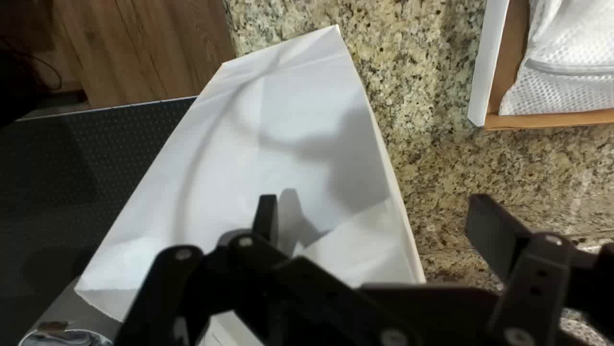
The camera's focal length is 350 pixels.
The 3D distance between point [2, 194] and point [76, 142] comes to 408 mm.
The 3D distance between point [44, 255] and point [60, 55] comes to 911 mm.
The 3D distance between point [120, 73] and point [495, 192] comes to 1194 mm.
